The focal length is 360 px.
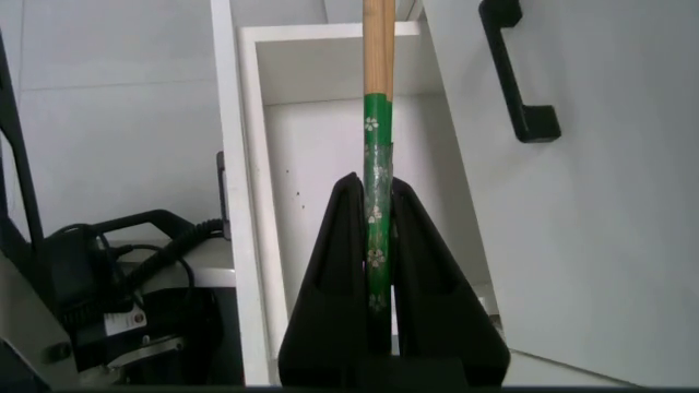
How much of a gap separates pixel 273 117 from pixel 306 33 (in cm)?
14.9

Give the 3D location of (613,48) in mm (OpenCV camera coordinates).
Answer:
(126, -71, 165)

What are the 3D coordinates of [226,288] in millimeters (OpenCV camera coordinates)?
(-189, 144, 558)

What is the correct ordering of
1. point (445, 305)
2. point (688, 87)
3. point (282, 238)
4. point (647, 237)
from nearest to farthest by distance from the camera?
1. point (445, 305)
2. point (688, 87)
3. point (647, 237)
4. point (282, 238)

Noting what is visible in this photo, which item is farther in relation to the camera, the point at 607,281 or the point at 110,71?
the point at 110,71

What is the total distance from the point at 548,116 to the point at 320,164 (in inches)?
12.46

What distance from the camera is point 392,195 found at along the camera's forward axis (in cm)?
10.8

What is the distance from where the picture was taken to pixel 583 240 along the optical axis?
0.644 feet

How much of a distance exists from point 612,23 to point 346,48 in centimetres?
27.7

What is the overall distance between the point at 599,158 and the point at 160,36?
40.44 inches

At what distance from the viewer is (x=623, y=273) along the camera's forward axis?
0.573 feet

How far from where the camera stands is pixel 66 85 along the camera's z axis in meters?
0.862

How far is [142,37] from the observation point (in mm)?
903

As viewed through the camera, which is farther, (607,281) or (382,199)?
(607,281)

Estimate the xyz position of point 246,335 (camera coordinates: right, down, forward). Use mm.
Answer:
(-75, 104, 267)

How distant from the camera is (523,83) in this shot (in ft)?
0.740

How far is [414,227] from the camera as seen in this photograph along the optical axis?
4.04 inches

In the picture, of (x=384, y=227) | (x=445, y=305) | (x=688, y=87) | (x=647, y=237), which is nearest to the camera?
(x=445, y=305)

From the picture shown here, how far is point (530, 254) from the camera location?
0.242m

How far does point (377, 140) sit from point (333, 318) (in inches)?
2.07

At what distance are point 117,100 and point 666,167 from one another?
40.31 inches

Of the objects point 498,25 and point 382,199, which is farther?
point 498,25

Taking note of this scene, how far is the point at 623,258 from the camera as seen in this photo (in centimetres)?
17.4
